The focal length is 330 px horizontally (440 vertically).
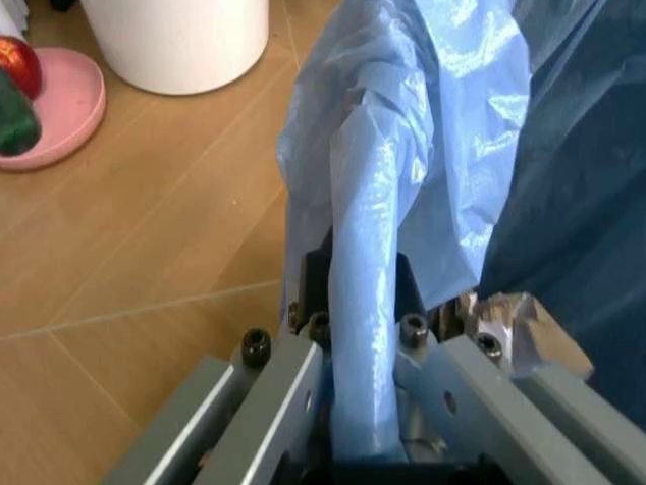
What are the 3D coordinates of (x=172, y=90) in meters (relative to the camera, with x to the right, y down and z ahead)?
(-0.275, -0.208, 0.595)

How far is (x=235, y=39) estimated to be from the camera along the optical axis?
590 mm

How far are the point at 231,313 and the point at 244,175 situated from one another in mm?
186

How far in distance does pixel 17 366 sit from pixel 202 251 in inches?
9.28

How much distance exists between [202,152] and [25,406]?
0.346 m

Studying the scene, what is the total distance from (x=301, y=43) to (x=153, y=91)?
12.36 inches

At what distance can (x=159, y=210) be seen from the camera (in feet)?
1.649

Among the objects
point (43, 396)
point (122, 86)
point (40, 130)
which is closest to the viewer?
point (43, 396)

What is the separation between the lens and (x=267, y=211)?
20.60 inches

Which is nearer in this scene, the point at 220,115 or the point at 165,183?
the point at 165,183

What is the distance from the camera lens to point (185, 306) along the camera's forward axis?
1.458 ft

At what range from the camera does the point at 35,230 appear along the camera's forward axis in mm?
466

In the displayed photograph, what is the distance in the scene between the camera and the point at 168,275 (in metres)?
0.459

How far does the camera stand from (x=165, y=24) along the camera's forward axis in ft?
1.707

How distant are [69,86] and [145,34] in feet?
0.560

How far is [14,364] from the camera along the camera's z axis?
0.391 m

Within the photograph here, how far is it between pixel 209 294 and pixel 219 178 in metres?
0.159

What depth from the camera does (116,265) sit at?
0.458 m

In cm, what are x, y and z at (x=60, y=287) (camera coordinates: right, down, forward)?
(-35.4, 4.6, 43.5)

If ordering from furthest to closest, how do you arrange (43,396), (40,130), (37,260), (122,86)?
1. (122,86)
2. (40,130)
3. (37,260)
4. (43,396)

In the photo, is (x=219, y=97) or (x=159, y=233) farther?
(x=219, y=97)

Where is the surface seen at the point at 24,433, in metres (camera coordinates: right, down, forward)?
(-0.336, 0.161, 0.364)

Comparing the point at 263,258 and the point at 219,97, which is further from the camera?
the point at 219,97
